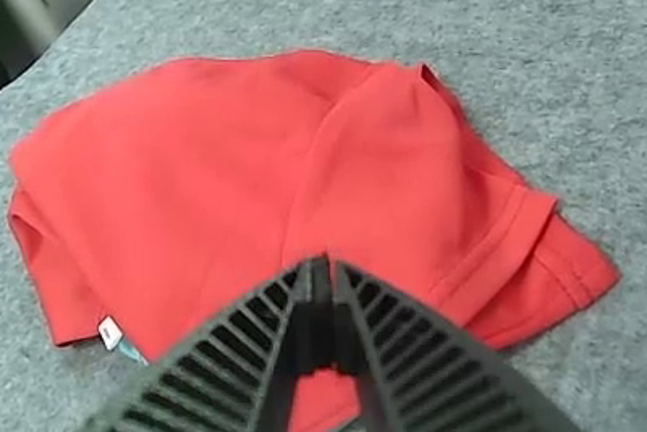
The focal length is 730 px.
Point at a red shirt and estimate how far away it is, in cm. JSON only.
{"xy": [266, 169], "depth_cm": 27.5}
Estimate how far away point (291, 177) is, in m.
0.270
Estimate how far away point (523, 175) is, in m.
0.294
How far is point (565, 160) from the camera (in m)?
0.292
